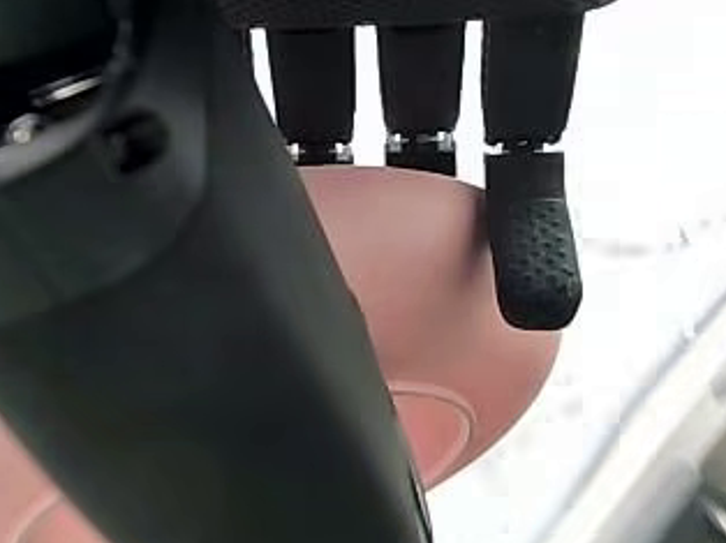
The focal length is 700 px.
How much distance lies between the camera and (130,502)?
66mm

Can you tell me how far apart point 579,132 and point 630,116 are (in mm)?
34

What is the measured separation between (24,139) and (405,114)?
105 millimetres

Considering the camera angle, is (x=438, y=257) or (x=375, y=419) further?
(x=438, y=257)

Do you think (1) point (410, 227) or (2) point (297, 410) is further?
(1) point (410, 227)

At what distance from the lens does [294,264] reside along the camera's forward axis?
0.208ft

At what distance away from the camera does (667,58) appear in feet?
1.452

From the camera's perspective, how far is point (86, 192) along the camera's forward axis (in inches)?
1.91

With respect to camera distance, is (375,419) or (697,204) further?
(697,204)

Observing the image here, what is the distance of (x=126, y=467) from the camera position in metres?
0.063

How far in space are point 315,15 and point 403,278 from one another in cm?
5.5

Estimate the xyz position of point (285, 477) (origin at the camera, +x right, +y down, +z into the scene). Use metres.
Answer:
(-0.007, 0.020, 0.069)

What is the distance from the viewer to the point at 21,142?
0.157 ft

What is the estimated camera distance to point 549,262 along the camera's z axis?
133 mm

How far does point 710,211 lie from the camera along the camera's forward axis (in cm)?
43.4

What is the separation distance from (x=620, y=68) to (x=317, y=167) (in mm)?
385

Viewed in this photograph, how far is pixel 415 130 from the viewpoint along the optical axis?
14.9 cm

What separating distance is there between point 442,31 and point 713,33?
0.386 m

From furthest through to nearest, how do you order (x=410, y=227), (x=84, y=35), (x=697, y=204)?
1. (x=697, y=204)
2. (x=410, y=227)
3. (x=84, y=35)

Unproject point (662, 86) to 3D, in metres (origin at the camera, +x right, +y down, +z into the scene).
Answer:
(0.195, -0.120, 0.442)

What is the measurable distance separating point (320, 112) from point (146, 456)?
89 millimetres

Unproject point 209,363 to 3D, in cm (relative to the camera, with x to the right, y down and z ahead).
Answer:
(-1.3, 0.8, 5.9)

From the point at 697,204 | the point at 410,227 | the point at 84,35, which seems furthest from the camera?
the point at 697,204
